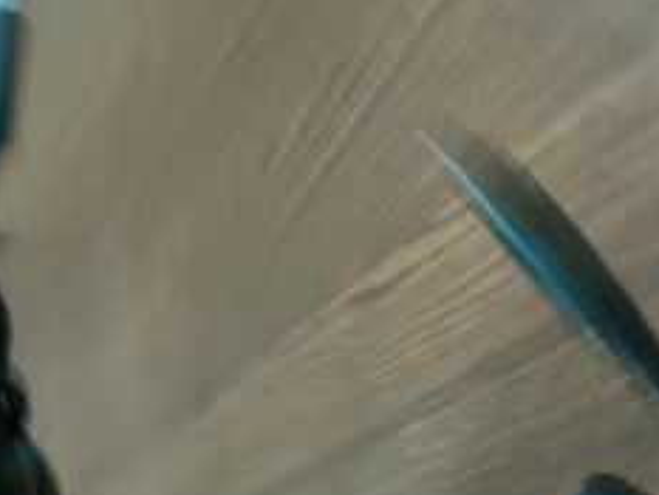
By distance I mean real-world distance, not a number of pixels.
The direct distance between the spot at pixel (634, 270) and the spot at pixel (564, 490) works out to 9 cm.
A straight line from the spot at pixel (298, 52) to the spot at pixel (106, 465) would be 44 cm long.
Measured from the camera, the spot at pixel (634, 270) is 36 cm away.
